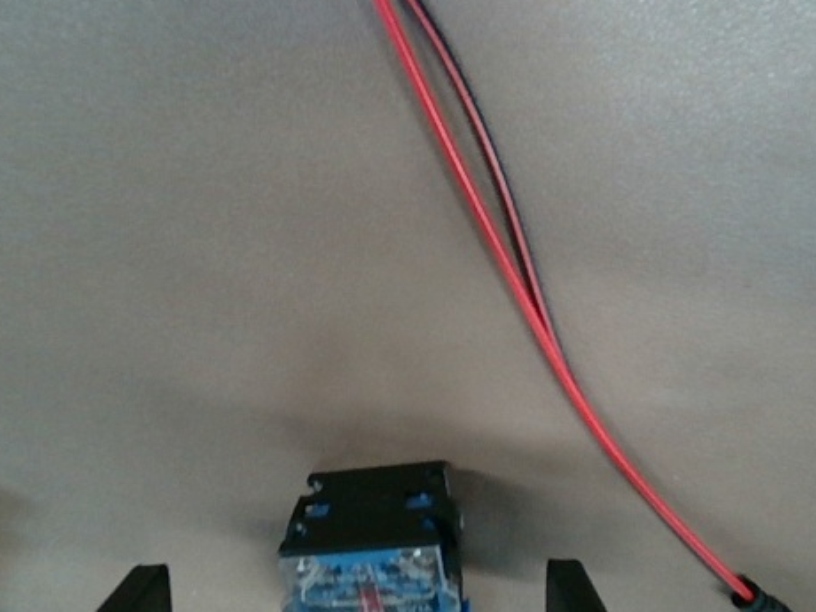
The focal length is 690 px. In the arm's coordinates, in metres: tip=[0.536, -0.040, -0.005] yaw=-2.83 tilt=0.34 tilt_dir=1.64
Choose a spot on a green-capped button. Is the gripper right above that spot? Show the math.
Green-capped button: pixel (368, 586)
Spot straight below the gripper: (361, 581)
Gap right in the picture ≈ 0.005 m
Gap up in the picture ≈ 0.018 m
Picture right, in the arm's axes = (cos(yaw), sin(yaw)) = (cos(-2.83), sin(-2.83)) = (-0.952, -0.307)
Picture up, in the arm's axes = (-sin(yaw), cos(yaw)) = (0.307, -0.952)
Move = gap right * picture right + gap up * picture up = 0.005 * (-0.952, -0.307) + 0.018 * (0.307, -0.952) = (0.001, -0.019) m
Target = tip + move = (0.536, -0.040) + (0.001, -0.019) = (0.537, -0.059) m
Length of the move = sqrt(0.001^2 + (-0.019)^2) = 0.019 m
Lined up (within 0.02 m)? 0.019 < 0.02, so yes
